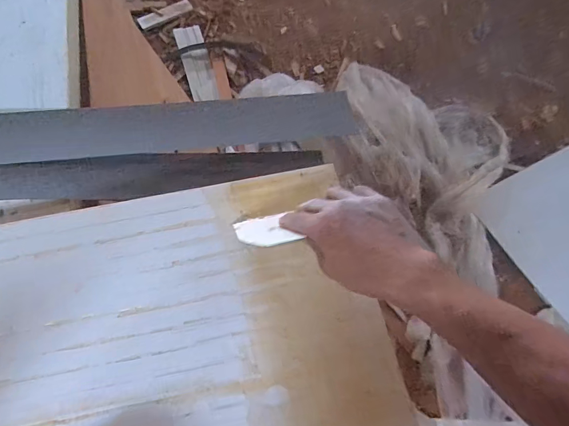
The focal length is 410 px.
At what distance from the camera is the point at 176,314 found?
481 mm

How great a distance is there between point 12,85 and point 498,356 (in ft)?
2.428

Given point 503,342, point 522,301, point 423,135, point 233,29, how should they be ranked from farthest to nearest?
1. point 233,29
2. point 423,135
3. point 522,301
4. point 503,342

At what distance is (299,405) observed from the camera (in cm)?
46.6

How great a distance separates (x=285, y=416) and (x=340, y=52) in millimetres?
1557

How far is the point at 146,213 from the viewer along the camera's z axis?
51.8 centimetres

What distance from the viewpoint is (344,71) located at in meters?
1.628

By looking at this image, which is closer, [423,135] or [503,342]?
[503,342]

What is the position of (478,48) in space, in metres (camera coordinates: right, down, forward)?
(0.750, -0.649, 1.684)

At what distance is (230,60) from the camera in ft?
5.166

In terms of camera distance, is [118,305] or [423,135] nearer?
[118,305]

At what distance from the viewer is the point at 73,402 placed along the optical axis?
432 millimetres

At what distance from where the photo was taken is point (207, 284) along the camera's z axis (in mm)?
496

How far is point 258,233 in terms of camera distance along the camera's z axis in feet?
1.513

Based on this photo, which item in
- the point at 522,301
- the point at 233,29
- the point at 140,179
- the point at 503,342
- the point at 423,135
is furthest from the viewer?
the point at 233,29

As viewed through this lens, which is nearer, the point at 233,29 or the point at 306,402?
the point at 306,402

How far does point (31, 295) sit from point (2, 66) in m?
0.424

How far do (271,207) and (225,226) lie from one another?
2.71 inches

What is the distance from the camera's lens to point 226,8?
67.24 inches

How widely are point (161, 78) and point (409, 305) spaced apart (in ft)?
3.397

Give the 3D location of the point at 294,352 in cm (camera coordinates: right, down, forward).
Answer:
(0.9, 16.3, 48.4)

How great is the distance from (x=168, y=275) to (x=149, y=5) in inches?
60.39

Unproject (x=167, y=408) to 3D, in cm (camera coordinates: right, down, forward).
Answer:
(-13.1, 21.9, 44.6)
